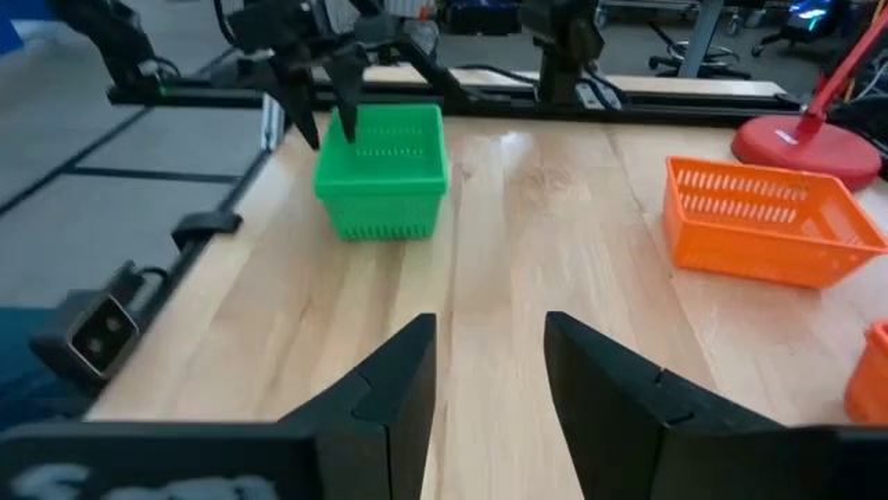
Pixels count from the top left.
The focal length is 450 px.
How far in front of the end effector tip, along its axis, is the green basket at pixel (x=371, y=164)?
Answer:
~15.6 inches
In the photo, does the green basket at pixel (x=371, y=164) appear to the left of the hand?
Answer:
yep
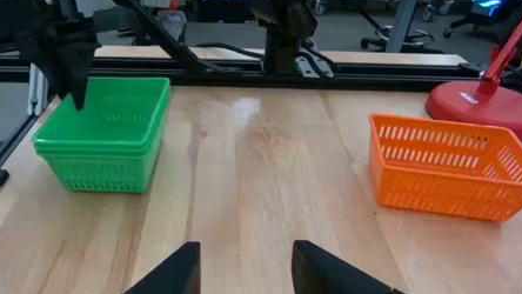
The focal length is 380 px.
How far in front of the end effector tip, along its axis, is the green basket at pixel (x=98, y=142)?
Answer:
~9.7 inches
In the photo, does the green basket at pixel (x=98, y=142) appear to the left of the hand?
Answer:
yep
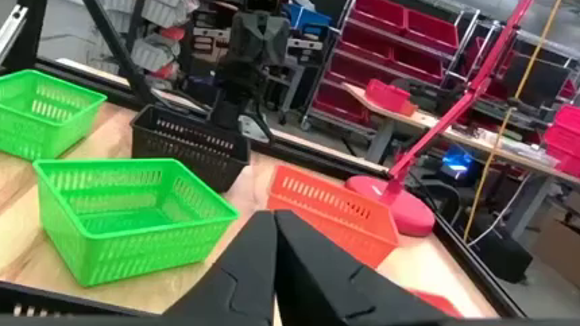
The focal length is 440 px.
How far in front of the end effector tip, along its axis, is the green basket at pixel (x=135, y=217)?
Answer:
~11.3 inches
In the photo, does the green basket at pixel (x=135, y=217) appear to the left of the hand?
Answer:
yep
